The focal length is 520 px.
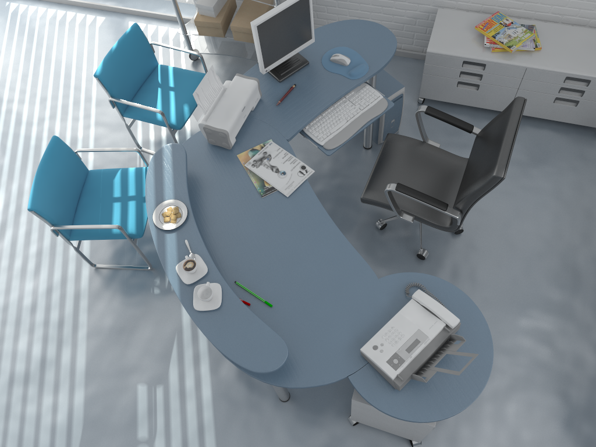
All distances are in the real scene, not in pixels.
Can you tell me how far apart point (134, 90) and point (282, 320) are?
81.0 inches

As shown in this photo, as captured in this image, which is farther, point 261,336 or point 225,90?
point 225,90

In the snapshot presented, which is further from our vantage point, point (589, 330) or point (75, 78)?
point (75, 78)

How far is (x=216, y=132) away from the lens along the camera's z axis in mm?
2575

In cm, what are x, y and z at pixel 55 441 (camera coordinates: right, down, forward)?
(-130, 117, 277)

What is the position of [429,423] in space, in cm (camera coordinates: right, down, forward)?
(53, 81, 210)

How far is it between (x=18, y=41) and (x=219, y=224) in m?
3.19

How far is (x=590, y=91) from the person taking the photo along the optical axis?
3177mm

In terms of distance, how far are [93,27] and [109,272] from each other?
2373 millimetres

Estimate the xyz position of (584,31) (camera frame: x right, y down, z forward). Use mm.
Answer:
(1809, -1216, 3263)

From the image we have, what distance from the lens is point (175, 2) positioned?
3.63 meters

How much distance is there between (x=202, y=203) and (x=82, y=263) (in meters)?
1.23

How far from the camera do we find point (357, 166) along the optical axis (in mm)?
3485

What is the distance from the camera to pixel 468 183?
2.52 meters

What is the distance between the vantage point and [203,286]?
82.7 inches

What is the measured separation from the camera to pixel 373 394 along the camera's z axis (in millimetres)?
2026

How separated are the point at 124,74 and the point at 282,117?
4.03 ft

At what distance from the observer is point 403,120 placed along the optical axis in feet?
12.0

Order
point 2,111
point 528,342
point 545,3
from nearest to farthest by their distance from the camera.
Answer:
point 528,342
point 545,3
point 2,111

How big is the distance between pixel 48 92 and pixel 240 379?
2794 millimetres

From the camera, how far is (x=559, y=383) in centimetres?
271

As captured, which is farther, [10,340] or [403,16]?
[403,16]

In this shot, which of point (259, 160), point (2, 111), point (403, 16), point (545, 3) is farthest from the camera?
point (2, 111)
